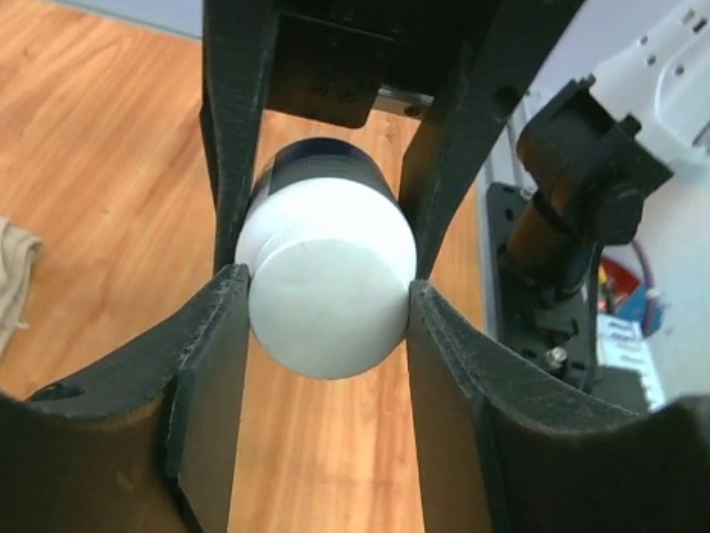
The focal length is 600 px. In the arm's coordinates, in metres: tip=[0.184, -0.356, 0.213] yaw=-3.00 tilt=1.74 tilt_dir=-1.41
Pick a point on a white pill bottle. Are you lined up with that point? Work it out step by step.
White pill bottle: at (325, 245)
Going straight down, the gripper lands at: (330, 287)
Offset right in the image ≈ -0.004 m
Offset up in the image ≈ -0.004 m
Image right, in the arm's axes = (cos(yaw), sin(yaw)) = (cos(-3.00), sin(-3.00)) = (-0.990, -0.141)
Image up, in the arm's axes = (-sin(yaw), cos(yaw)) = (0.141, -0.990)
Move = offset right × image right + offset up × image up = -0.004 × (-0.990, -0.141) + (-0.004) × (0.141, -0.990) = (0.003, 0.005) m
Target = tip + move = (0.184, -0.356) + (0.003, 0.005) = (0.187, -0.351) m
Length of the move = √(0.003² + 0.005²) = 0.006 m
Lined up (within 0.02 m)? 0.006 < 0.02, so yes
